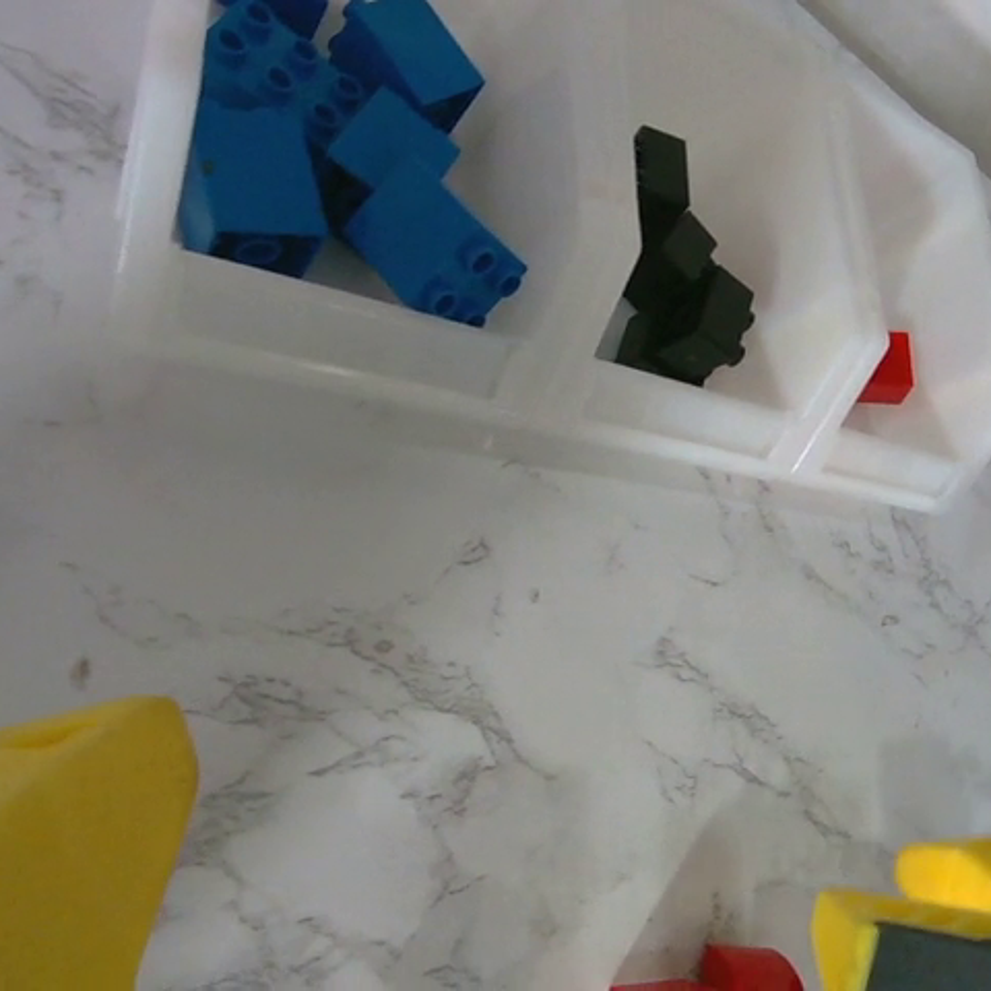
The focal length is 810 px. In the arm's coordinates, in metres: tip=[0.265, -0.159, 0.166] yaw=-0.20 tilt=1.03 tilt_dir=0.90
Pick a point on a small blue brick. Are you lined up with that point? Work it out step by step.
Small blue brick: at (393, 42)
Spot straight below the gripper: (244, 766)
Gap right in the picture ≈ 0.001 m
Gap up in the picture ≈ 0.226 m
Picture right, in the arm's axes = (cos(yaw), sin(yaw)) = (cos(-0.20), sin(-0.20)) = (0.980, -0.199)
Picture up, in the arm's axes = (-sin(yaw), cos(yaw)) = (0.199, 0.980)
Move = gap right * picture right + gap up * picture up = 0.001 * (0.980, -0.199) + 0.226 * (0.199, 0.980) = (0.046, 0.221) m
Goal = tip + move = (0.265, -0.159) + (0.046, 0.221) = (0.311, 0.062) m
Distance to move = sqrt(0.046^2 + 0.221^2) = 0.226 m
Lined up (within 0.02 m)? 0.226 >= 0.02, so no
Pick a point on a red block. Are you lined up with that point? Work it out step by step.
Red block: at (892, 380)
Spot straight below the gripper: (244, 766)
Gap right in the picture ≈ 0.264 m
Gap up in the picture ≈ 0.185 m
Picture right, in the arm's axes = (cos(yaw), sin(yaw)) = (cos(-0.20), sin(-0.20)) = (0.980, -0.199)
Picture up, in the arm's axes = (-sin(yaw), cos(yaw)) = (0.199, 0.980)
Move = gap right * picture right + gap up * picture up = 0.264 * (0.980, -0.199) + 0.185 * (0.199, 0.980) = (0.296, 0.129) m
Goal = tip + move = (0.265, -0.159) + (0.296, 0.129) = (0.561, -0.030) m
Distance to move = sqrt(0.296^2 + 0.129^2) = 0.323 m
Lined up (within 0.02 m)? 0.323 >= 0.02, so no
